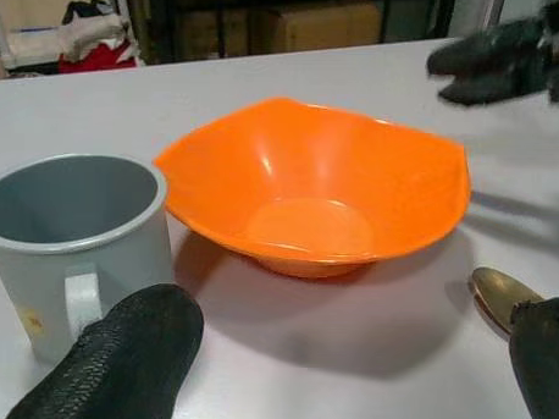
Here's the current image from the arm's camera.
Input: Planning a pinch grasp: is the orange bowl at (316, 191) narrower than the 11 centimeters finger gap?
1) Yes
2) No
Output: 2) No
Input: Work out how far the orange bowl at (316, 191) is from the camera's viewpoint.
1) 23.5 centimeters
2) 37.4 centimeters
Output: 2) 37.4 centimeters
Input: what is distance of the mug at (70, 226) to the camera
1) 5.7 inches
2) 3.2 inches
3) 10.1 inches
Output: 3) 10.1 inches
